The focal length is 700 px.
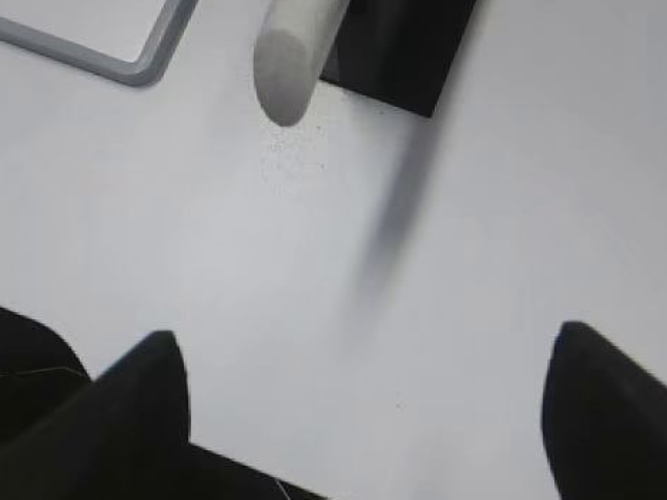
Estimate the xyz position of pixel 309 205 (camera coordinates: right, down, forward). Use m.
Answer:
(-0.011, -0.021, 0.336)

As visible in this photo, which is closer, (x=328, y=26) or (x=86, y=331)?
(x=328, y=26)

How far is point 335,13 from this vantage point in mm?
202

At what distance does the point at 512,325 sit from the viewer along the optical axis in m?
0.319

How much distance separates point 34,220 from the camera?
342 mm

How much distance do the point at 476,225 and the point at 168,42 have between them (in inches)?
6.98

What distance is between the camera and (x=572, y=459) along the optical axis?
10.4cm

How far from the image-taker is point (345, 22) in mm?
283

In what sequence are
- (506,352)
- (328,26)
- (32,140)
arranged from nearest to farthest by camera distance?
(328,26) < (506,352) < (32,140)

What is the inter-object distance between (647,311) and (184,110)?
0.241 metres

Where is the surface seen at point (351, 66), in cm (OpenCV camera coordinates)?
(0.8, -8.5, 32.1)

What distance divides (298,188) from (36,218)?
0.124 m

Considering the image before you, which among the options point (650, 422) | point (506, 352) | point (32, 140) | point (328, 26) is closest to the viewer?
point (650, 422)

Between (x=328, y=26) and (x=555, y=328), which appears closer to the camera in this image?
(x=328, y=26)

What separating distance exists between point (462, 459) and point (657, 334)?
0.348ft

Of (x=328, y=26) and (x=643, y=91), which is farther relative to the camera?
(x=643, y=91)

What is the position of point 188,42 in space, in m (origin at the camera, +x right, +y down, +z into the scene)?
(-0.072, -0.105, 0.356)

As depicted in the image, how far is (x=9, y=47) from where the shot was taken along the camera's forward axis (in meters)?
0.360

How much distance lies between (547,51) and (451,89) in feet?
0.171

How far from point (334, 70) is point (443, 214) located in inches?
3.53

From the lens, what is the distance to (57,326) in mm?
332

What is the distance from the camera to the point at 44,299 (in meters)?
0.335

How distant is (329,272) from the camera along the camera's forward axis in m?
0.329
